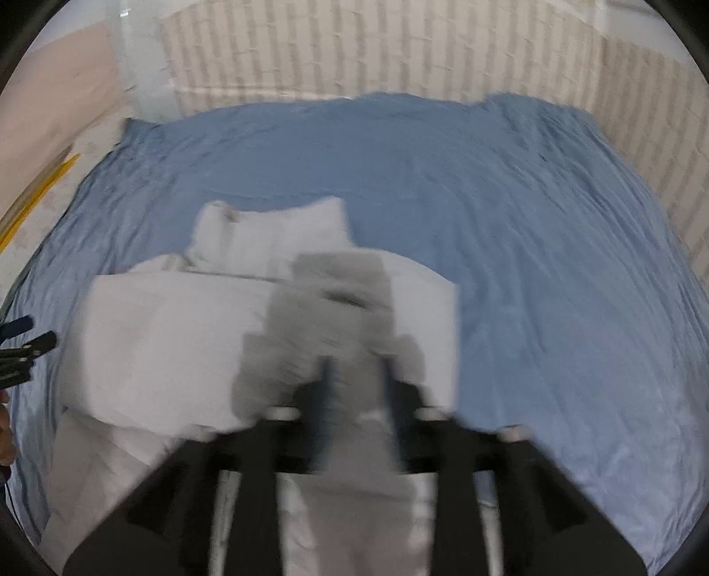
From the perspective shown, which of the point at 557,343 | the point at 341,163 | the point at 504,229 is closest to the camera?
the point at 557,343

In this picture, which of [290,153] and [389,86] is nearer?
[290,153]

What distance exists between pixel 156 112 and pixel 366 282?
1.302 metres

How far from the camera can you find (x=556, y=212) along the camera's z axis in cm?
40.0

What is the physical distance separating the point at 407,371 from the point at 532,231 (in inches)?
13.17

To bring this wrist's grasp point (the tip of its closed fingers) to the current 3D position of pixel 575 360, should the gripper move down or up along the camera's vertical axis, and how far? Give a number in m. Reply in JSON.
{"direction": "down", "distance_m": 0.046}

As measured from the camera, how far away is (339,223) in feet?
1.047

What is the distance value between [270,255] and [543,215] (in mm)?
459

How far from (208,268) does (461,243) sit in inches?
13.04

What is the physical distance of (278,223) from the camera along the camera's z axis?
31.5cm

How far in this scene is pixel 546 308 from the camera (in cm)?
28.6

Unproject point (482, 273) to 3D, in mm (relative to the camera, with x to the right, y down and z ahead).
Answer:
(162, -25, 323)

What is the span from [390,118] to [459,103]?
335mm

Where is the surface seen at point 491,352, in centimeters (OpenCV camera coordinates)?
(14.4, 6.4, 26.0)

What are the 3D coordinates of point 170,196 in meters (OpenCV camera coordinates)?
(-0.418, -0.217, 0.483)

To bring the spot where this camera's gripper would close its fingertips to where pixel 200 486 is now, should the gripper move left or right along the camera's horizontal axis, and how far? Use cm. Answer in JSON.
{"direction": "left", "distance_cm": 4.0}

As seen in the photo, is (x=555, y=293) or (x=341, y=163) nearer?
(x=555, y=293)

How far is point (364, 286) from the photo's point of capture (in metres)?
0.247

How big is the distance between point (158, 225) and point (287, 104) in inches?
25.16

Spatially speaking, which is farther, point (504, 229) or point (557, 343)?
point (504, 229)

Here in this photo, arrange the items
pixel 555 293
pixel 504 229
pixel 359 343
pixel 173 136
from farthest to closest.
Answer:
pixel 173 136 > pixel 504 229 > pixel 555 293 > pixel 359 343

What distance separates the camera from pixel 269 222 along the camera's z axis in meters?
0.314

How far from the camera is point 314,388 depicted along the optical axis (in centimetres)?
9.5

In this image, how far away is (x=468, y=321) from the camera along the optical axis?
285mm

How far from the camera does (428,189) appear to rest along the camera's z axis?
43.5cm

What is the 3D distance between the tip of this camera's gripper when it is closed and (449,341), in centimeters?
13.2

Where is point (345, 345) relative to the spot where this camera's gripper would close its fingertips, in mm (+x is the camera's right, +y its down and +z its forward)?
(-9, 5, 83)
